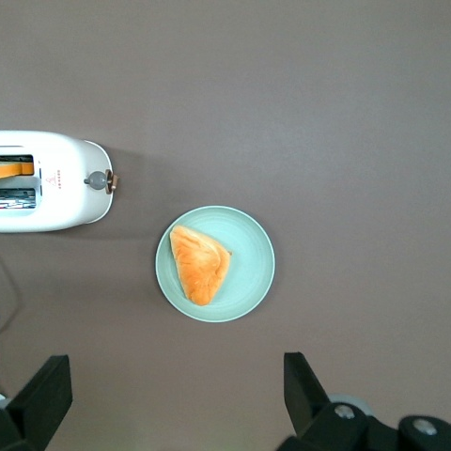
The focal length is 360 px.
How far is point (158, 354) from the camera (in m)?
0.652
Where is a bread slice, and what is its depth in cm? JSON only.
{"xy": [202, 258], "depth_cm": 58.6}
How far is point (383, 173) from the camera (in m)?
0.616
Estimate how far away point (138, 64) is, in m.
0.595
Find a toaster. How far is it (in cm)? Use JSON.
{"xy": [69, 192], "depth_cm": 45.9}
